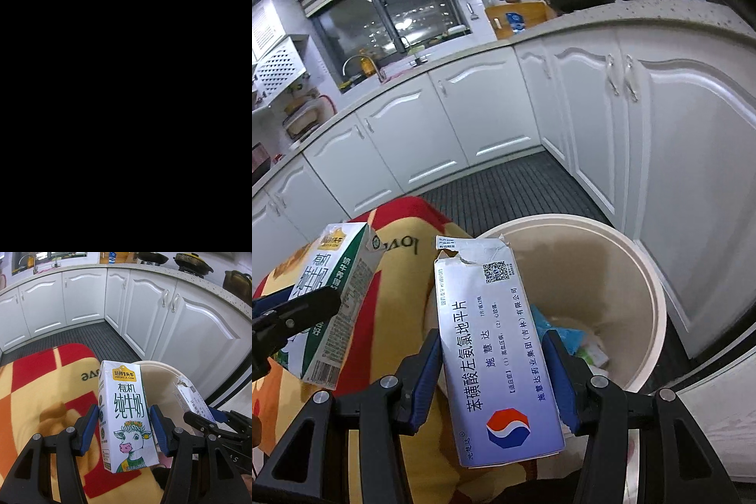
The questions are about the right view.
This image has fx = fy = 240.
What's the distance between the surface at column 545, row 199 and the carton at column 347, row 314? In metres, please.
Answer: 1.020
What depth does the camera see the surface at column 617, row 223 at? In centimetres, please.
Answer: 77.0
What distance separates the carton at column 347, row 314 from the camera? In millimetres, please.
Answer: 122
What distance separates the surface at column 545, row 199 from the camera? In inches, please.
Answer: 41.8
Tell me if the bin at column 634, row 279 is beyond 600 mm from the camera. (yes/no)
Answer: No.
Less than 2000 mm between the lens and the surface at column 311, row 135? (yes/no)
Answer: Yes.
